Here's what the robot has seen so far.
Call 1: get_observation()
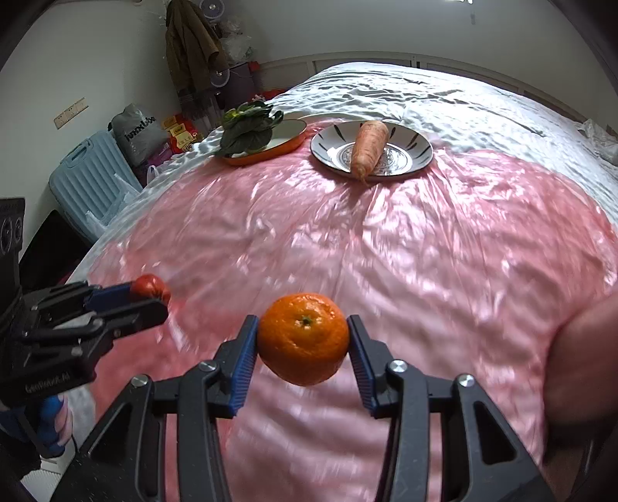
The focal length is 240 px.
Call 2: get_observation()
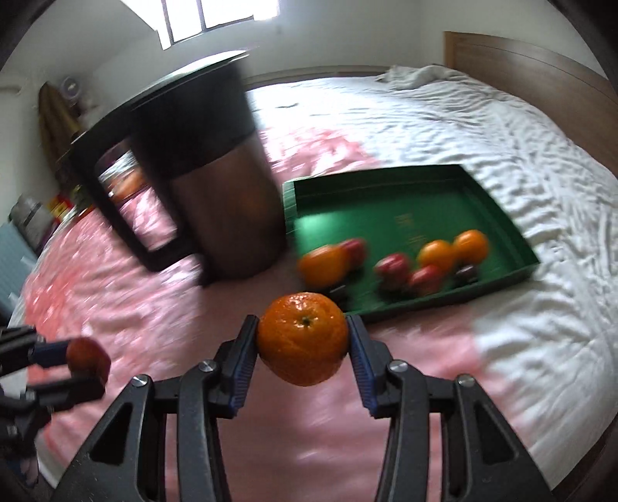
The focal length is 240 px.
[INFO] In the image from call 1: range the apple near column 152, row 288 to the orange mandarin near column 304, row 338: 0.110 m
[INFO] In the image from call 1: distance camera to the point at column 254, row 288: 0.213 m
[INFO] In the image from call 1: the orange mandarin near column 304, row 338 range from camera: 0.094 m
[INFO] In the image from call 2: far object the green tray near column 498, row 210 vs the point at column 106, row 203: The green tray near column 498, row 210
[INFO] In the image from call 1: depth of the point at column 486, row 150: 0.284 m
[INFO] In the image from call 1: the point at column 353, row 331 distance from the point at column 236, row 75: 2.117 m
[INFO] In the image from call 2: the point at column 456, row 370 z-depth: 0.146 m
